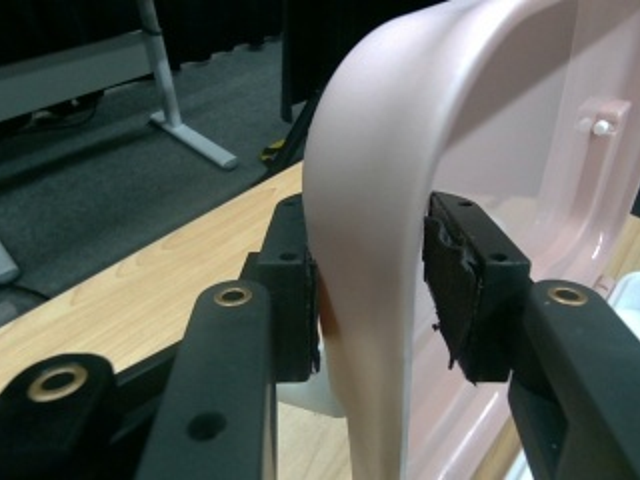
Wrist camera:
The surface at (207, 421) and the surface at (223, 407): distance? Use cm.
Taking depth into account, the surface at (207, 421) and the surface at (223, 407) are 0.2 centimetres apart.
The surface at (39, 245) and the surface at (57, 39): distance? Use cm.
Taking depth into account, the surface at (39, 245) and the surface at (57, 39) are 84.5 centimetres apart.
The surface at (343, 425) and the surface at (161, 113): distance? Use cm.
Taking depth into account, the surface at (343, 425) and the surface at (161, 113) are 182.4 centimetres apart.
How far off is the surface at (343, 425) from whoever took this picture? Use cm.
The camera sees the surface at (343, 425) at a depth of 30.1 centimetres.
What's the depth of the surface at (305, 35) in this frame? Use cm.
From where the picture was taken, the surface at (305, 35) is about 134.0 centimetres away.
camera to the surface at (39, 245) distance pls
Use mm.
From where the picture was taken, the surface at (39, 245) is about 1356 millimetres away.
